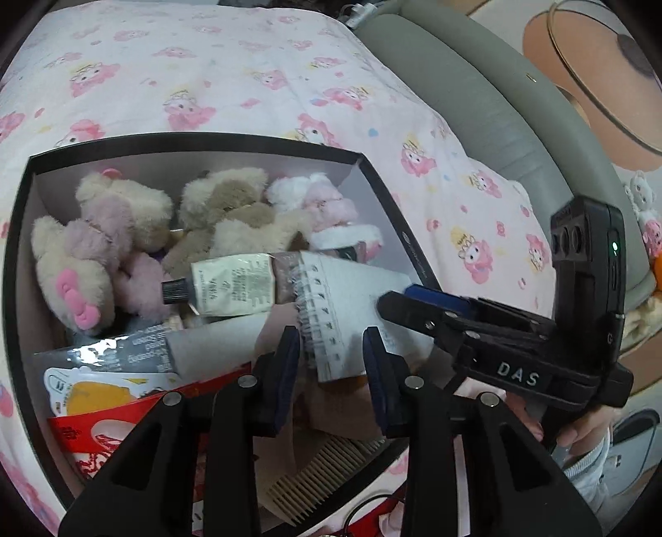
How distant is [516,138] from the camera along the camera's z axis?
520 mm

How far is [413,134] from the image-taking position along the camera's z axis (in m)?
0.429

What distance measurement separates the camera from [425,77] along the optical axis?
0.644 meters

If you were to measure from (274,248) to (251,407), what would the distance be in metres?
0.103

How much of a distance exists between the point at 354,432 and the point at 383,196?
0.200m

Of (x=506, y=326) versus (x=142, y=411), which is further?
(x=506, y=326)

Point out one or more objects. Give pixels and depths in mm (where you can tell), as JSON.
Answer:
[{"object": "comb", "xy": [319, 483], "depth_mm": 95}, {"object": "spiral notebook", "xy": [348, 306], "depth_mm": 148}, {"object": "black box", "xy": [21, 231]}, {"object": "grey padded headboard", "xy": [497, 108], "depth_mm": 541}, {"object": "white tube", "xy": [232, 285], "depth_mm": 133}]

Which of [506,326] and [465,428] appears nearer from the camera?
[465,428]

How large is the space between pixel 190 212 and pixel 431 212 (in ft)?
1.153

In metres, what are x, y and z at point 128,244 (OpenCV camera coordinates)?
(-0.116, -0.014, 0.113)

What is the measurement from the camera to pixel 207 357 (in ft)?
0.356

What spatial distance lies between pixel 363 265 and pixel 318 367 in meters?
0.078

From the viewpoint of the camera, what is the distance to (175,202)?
15.7cm

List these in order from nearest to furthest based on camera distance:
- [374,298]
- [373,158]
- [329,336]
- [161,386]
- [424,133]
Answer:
[161,386] → [329,336] → [374,298] → [373,158] → [424,133]

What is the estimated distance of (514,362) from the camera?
3.07 inches

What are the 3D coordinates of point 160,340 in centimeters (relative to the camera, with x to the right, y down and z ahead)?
(-10.4, 4.4, 12.9)

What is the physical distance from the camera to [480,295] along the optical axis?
0.347m

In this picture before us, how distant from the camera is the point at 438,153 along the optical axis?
45.4 cm
